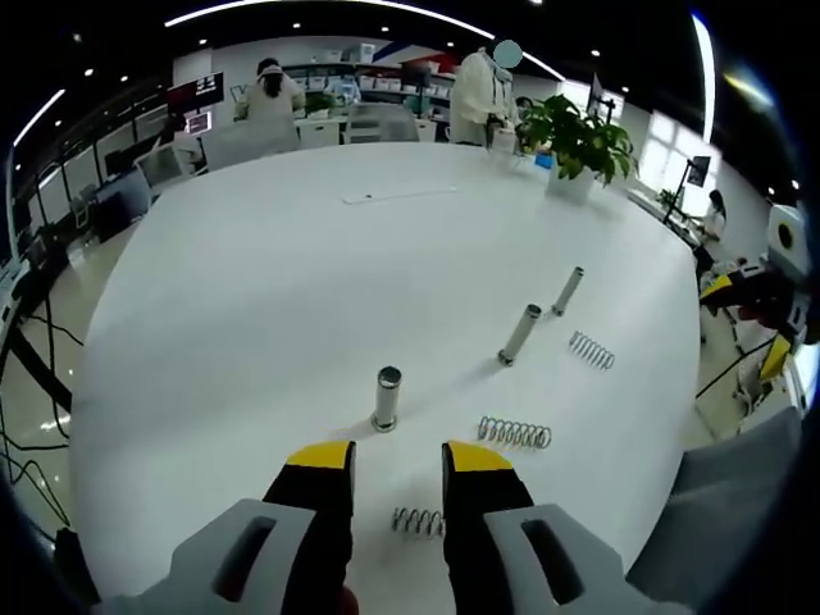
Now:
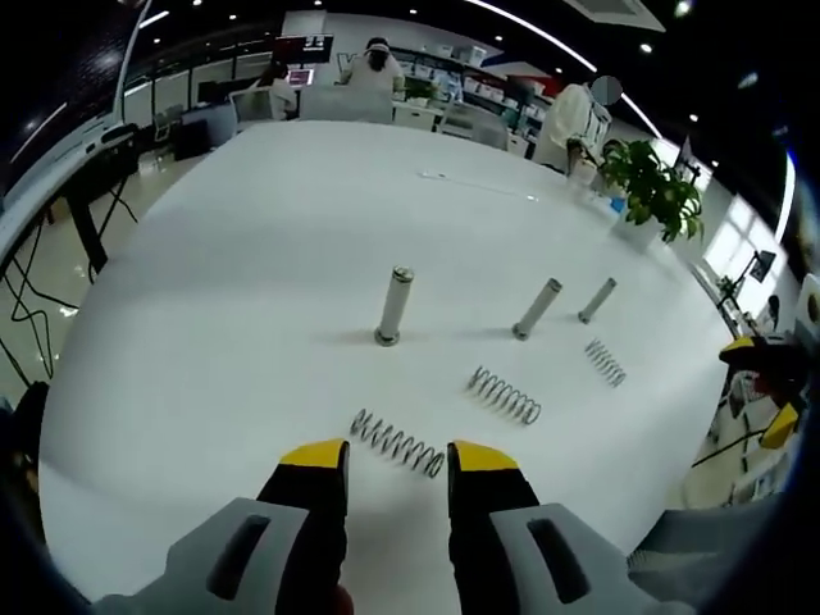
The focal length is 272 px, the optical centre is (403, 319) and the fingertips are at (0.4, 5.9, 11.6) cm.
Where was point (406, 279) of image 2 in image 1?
[394, 385]
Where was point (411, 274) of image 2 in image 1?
[397, 376]
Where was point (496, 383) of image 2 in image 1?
[503, 426]
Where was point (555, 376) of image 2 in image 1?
[551, 389]
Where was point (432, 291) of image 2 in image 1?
[408, 349]
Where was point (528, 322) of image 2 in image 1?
[513, 348]
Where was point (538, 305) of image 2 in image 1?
[520, 332]
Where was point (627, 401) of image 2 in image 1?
[620, 382]
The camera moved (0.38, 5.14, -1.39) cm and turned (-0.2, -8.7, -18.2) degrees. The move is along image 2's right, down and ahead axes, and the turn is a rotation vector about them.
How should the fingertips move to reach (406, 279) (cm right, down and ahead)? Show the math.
In image 1: (394, 385)
Lens distortion: small
Corrected for the turn = (394, 385) rotated by (0.2, 8.7, 18.2) degrees = (415, 384)
Disparity in y = 384 - 279 = 105 px
Pixels from centre = 384 - 319 = 65 px
Depth = (focal length * move down - pixels from centre * move ahead) / disparity = (272 * 5.14 - 65 * (-1.39)) / 105 = (1398.08 - (-90.35)) / 105 = 1488.43 / 105 = 14.2 cm
Right of the camera = (x - centre x) * depth / focal length = (406 - 403) * 14.2 / 272 = 0.2 cm
Down from the camera = (y - centre y) * depth / focal length = (279 - 319) * 14.2 / 272 = -2.1 cm
Offset = (right, down, depth) - fingertips = (0.2, -2.1, 14.2) - (0.4, 5.9, 11.6) = (-0.2, -8.0, 2.6) cm
Would the fingertips close on that exact spot? no
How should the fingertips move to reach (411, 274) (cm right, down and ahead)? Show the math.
In image 1: (397, 376)
Lens distortion: small
Corrected for the turn = (397, 376) rotated by (0.2, 8.7, 18.2) degrees = (420, 377)
Disparity in y = 377 - 274 = 103 px
Pixels from centre = 377 - 319 = 58 px
Depth = (focal length * move down - pixels from centre * move ahead) / disparity = (272 * 5.14 - 58 * (-1.39)) / 103 = (1398.08 - (-80.62)) / 103 = 1478.7 / 103 = 14.4 cm
Right of the camera = (x - centre x) * depth / focal length = (411 - 403) * 14.4 / 272 = 0.4 cm
Down from the camera = (y - centre y) * depth / focal length = (274 - 319) * 14.4 / 272 = -2.4 cm
Offset = (right, down, depth) - fingertips = (0.4, -2.4, 14.4) - (0.4, 5.9, 11.6) = (0.0, -8.3, 2.8) cm
Would the fingertips close on that exact spot? no
